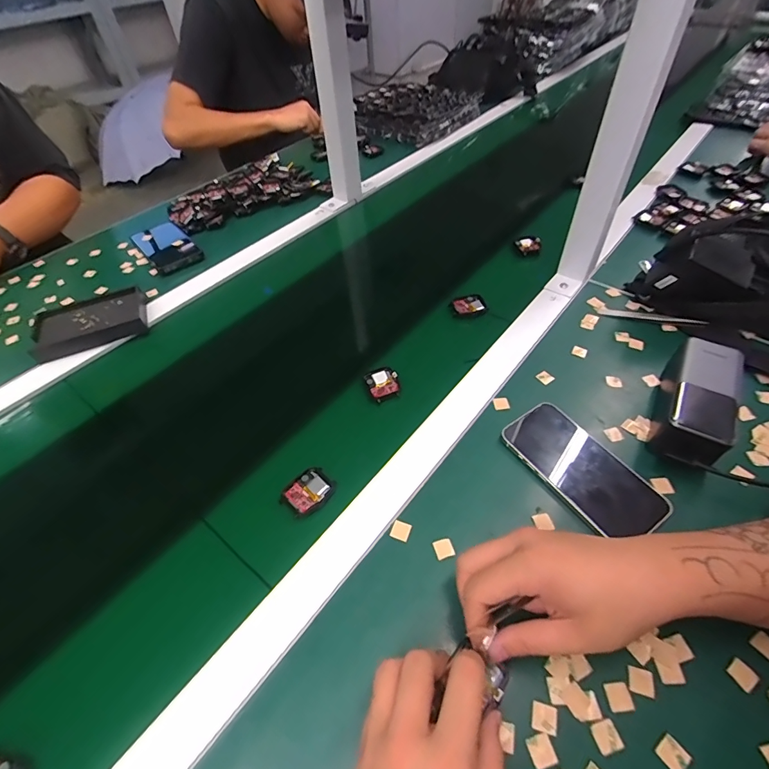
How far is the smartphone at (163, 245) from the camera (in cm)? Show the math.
Opposite edges: (131, 238), (204, 257)
Actual size parallel to the image plane ≈ 12.8 cm
Size in the image = √((204 − 131)² + (257 − 238)²) = 75 px
Focal length ≈ 410 px
Depth = focal length × actual size ÷ size in the image = 410 × 12.8 ÷ 75 = 70.0 cm
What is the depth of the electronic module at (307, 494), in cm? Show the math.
Opposite edges: (291, 508), (326, 475)
Actual size parallel to the image plane ≈ 4.5 cm
Size in the image = √((326 − 291)² + (508 − 475)²) = 48 px
Depth = focal length × actual size ÷ size in the image = 410 × 4.5 ÷ 48 = 38.4 cm
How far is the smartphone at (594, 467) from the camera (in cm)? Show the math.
Opposite edges: (520, 416), (653, 531)
Actual size parallel to the image plane ≈ 16.6 cm
Size in the image = √((653 − 520)² + (531 − 416)²) = 176 px
Depth = focal length × actual size ÷ size in the image = 410 × 16.6 ÷ 176 = 38.7 cm
